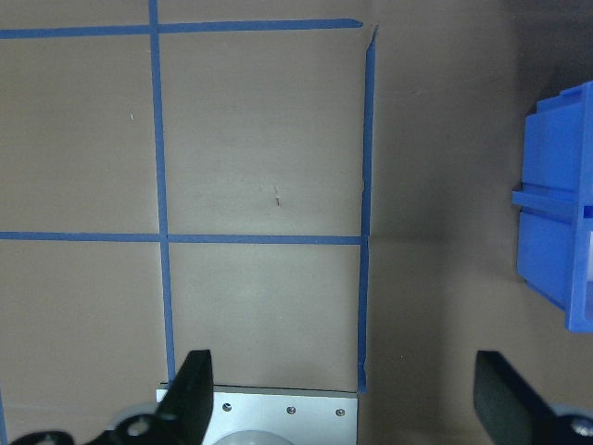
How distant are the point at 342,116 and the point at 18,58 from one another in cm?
38.4

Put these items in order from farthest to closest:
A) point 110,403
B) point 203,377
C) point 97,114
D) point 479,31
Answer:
1. point 110,403
2. point 97,114
3. point 479,31
4. point 203,377

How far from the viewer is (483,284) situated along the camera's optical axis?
495mm

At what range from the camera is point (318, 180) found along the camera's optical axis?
0.493m

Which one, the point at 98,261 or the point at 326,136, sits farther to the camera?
the point at 98,261

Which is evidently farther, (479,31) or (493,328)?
(493,328)

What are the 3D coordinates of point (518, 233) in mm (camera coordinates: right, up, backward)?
(245, -12, -483)

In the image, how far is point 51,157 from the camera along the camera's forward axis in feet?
1.689

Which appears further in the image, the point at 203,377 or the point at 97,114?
the point at 97,114

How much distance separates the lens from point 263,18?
0.469 metres

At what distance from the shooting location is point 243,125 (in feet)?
1.607

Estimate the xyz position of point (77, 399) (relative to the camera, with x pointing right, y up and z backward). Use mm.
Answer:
(-295, -233, -565)

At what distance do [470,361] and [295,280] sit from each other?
0.754 ft

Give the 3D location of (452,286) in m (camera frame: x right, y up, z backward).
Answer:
(0.177, -0.073, -0.499)

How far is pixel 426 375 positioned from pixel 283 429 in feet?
0.626

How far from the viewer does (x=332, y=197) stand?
494mm

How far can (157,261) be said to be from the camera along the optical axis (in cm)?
52.5

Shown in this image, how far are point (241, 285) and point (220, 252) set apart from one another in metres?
0.047

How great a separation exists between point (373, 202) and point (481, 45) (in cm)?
20.0

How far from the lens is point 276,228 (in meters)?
0.506

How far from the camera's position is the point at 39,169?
518 millimetres

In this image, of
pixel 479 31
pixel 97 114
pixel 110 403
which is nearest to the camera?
pixel 479 31

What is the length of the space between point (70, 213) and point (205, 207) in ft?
0.553
